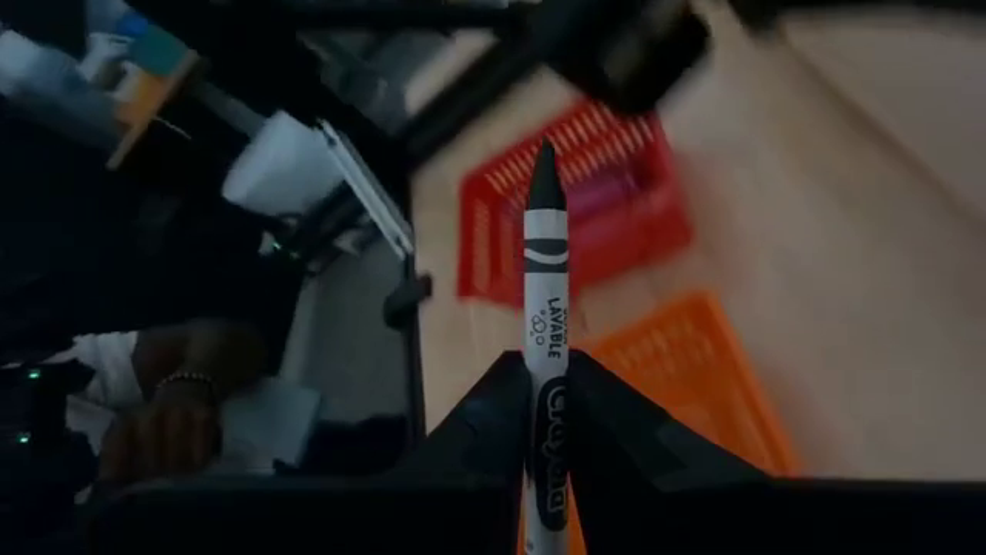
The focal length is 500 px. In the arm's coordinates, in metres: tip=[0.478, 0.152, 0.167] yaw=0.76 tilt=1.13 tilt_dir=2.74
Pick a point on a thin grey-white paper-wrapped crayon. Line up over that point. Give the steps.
Thin grey-white paper-wrapped crayon: pixel (543, 293)
Spot straight below the gripper: (779, 496)
Offset right in the image: about 0.014 m (measured in the arm's xy plane; from this camera angle, the point appears left of the landing spot)
Offset up in the image: about 0.002 m
Image right, in the arm's axes = (cos(yaw), sin(yaw)) = (cos(0.76), sin(0.76)) = (0.725, 0.689)
Image up, in the arm's axes = (-sin(yaw), cos(yaw)) = (-0.689, 0.725)
Move = offset right * image right + offset up * image up = 0.014 * (0.725, 0.689) + 0.002 * (-0.689, 0.725) = (0.009, 0.011) m
Goal = tip + move = (0.478, 0.152) + (0.009, 0.011) = (0.487, 0.163) m
Distance to move = sqrt(0.009^2 + 0.011^2) = 0.014 m
Lined up before moving (within 0.02 m)? 0.014 < 0.02, so yes
